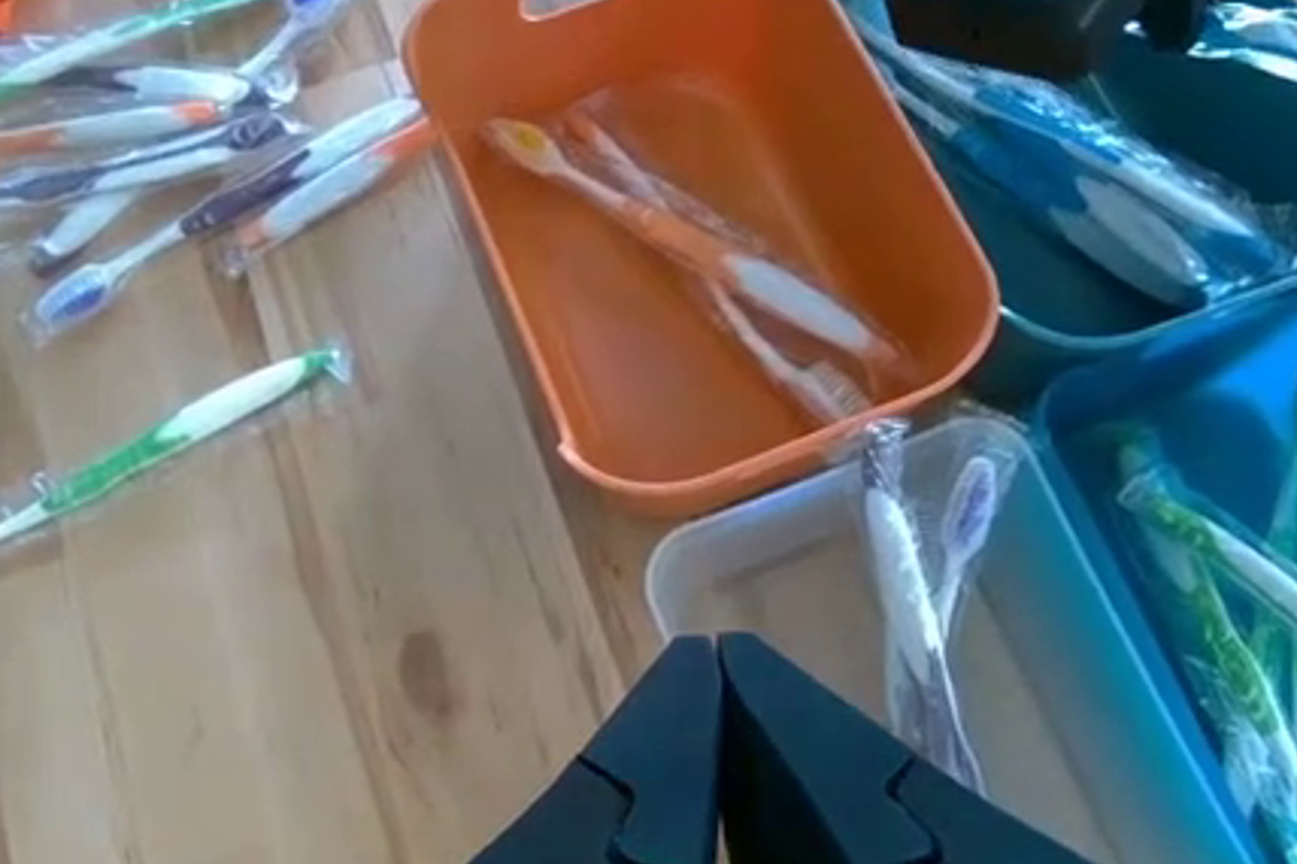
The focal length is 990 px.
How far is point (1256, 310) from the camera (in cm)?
31.1
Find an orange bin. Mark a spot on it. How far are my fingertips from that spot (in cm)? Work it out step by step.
Where the fingertips would meet: pixel (729, 668), depth ~ 10.9 cm
Orange bin: pixel (719, 46), depth ~ 39.5 cm
Ahead = object depth - fingertip depth = 39.5 - 10.9 = 28.6 cm
Right of the fingertips ~ 2.4 cm
Down from the fingertips ~ -20.1 cm
Straight-line distance = sqrt(ahead**2 + right**2 + down**2) = sqrt(28.6**2 + 2.4**2 + (-20.1)**2) = 35.0 cm
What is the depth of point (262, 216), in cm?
39.9
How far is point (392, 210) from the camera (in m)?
0.41
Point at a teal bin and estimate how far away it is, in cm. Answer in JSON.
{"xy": [1286, 137], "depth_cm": 34.2}
